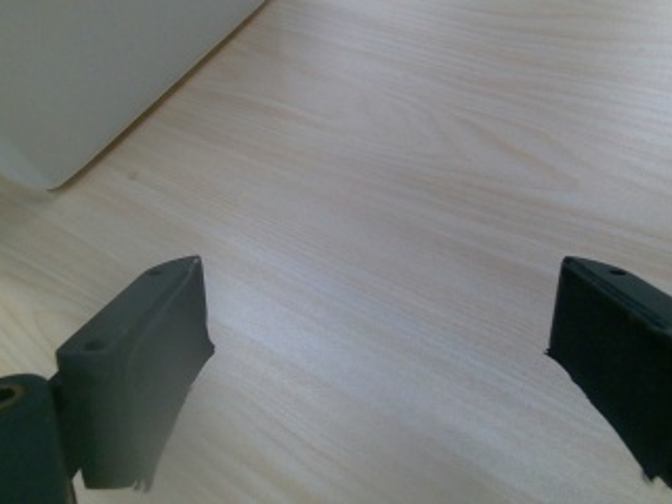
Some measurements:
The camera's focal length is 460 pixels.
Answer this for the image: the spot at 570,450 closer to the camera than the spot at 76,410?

no

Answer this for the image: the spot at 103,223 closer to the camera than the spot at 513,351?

no

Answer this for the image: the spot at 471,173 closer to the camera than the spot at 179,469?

no

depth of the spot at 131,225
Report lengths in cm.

22.9 centimeters

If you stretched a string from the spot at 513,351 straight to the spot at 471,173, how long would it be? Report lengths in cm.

9.0 centimeters

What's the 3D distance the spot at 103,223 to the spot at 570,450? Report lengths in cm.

22.8 centimeters

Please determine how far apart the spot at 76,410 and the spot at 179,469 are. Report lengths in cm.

11.9 centimeters

